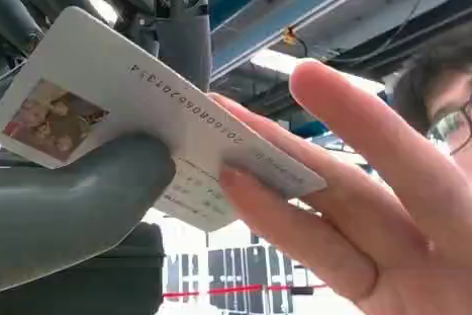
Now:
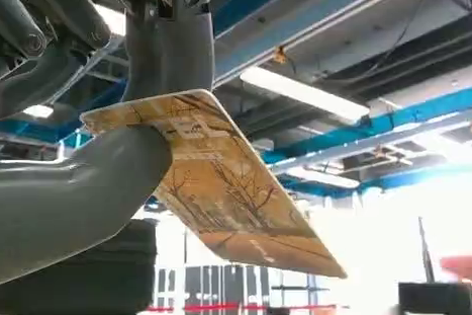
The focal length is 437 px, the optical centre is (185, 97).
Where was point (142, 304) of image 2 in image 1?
[154, 307]
